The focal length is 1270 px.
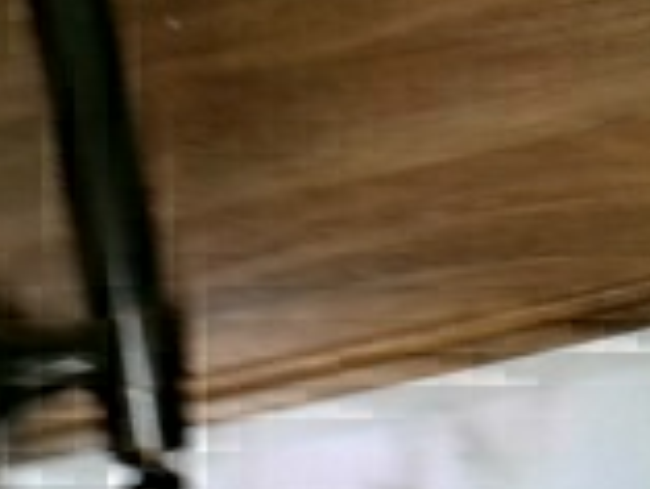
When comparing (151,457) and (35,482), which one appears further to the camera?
(35,482)

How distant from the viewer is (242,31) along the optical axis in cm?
39.9

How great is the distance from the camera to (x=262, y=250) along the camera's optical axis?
39.5 cm

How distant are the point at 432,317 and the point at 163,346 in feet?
0.347

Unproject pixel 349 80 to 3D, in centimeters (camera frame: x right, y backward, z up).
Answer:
(0.8, -40.0, 5.2)

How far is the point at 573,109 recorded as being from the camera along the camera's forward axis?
1.328 feet

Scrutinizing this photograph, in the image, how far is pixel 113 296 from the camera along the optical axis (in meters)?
0.319

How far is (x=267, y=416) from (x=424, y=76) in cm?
11.8

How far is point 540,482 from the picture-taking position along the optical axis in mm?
412

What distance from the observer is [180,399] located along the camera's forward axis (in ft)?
1.061

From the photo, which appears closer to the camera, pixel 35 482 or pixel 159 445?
pixel 159 445

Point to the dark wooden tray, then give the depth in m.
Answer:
(457, 72), 0.403 m

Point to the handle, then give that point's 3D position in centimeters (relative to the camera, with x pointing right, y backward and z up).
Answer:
(84, 113), at (-6.1, -32.2, 3.3)

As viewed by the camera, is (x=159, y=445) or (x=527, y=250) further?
(x=527, y=250)

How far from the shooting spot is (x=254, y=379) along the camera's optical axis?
1.290 ft

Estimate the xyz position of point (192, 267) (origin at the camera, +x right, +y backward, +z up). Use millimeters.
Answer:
(-41, -393, -7)

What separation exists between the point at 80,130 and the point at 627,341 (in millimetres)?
193

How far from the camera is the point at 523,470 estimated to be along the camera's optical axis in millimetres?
412
